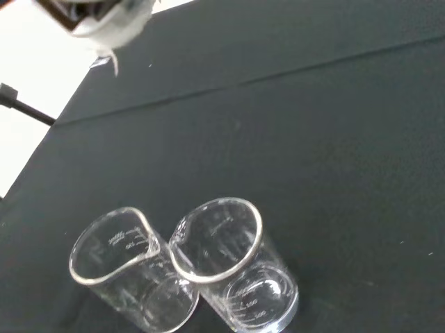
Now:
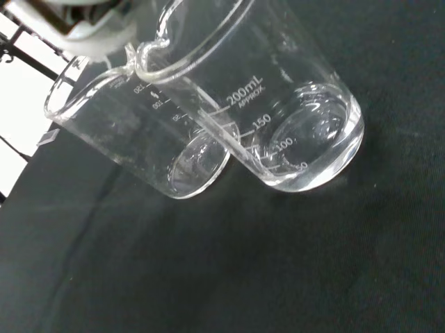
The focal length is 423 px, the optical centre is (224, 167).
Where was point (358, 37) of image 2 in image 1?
[285, 223]
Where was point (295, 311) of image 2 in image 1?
out of view
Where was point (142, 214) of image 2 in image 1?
out of view
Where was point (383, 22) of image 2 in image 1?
[301, 216]
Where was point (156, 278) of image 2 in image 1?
out of view
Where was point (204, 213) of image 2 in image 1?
out of view
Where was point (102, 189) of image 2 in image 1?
[65, 316]
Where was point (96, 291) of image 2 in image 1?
out of view
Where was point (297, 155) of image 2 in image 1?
[262, 317]
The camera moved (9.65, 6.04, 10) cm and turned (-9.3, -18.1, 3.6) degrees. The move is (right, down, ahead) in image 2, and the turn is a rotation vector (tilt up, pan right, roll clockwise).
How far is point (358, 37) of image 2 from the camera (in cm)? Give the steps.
Match in image 1: (285, 223)
Lens distortion: small
With the camera's turn undone = (285, 223) rotated by (9.3, 18.1, -3.6) degrees = (434, 147)
Shift in y = 147 - 37 = 110 px
Pixels from centre = 147 - 167 = -20 px
Depth = (focal length * move down - pixels from centre * move ahead) / shift = (423 * 6.04 - (-20) * 10) / 110 = (2554.92 - (-200)) / 110 = 2754.92 / 110 = 25.0 cm
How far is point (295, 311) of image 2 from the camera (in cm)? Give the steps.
Match in image 1: out of view, so can't triangulate
Depth by eye ~ 18.1 cm
